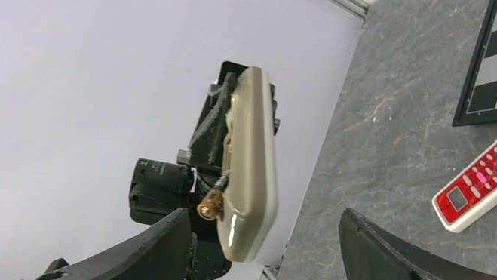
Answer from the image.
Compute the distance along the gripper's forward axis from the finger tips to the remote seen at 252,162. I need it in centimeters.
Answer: 2.4 cm
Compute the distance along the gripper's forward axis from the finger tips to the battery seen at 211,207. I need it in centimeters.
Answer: 0.9 cm
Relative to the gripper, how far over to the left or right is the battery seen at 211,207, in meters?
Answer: 0.027 m to the left
